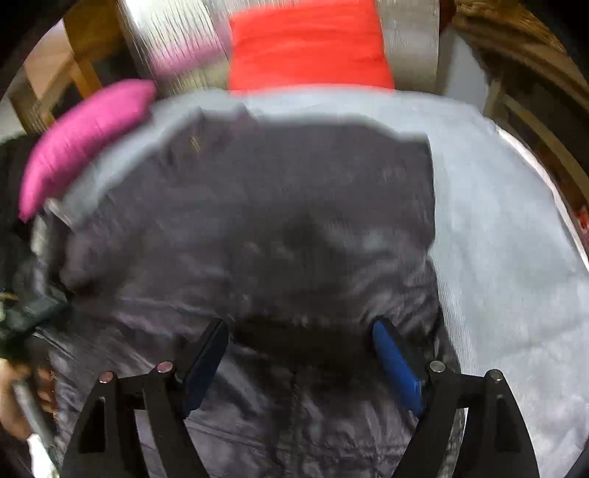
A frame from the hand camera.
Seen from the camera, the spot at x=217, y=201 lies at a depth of 19.1 centimetres.
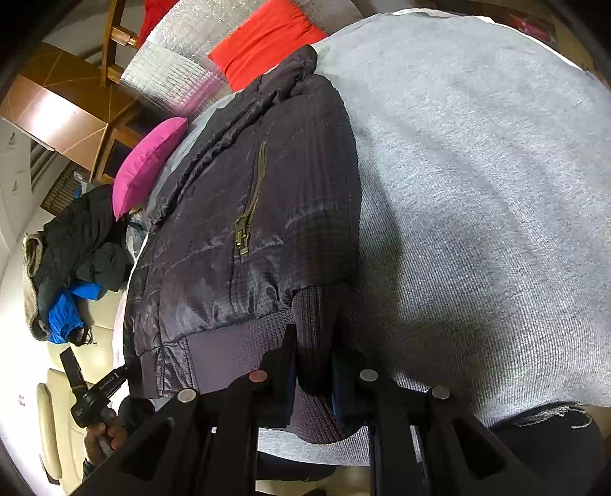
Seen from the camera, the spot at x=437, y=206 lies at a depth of 9.7 centimetres.
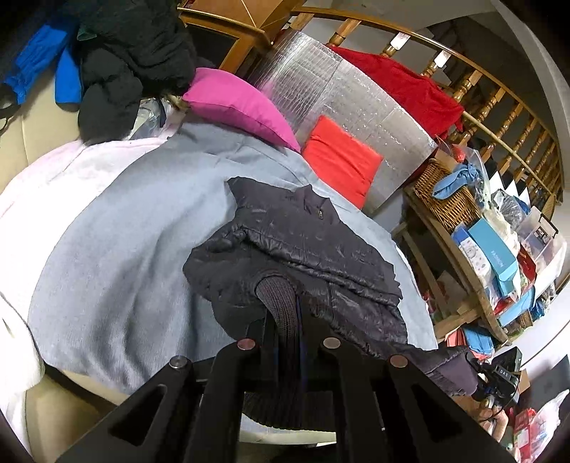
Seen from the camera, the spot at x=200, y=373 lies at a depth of 6.7 centimetres.
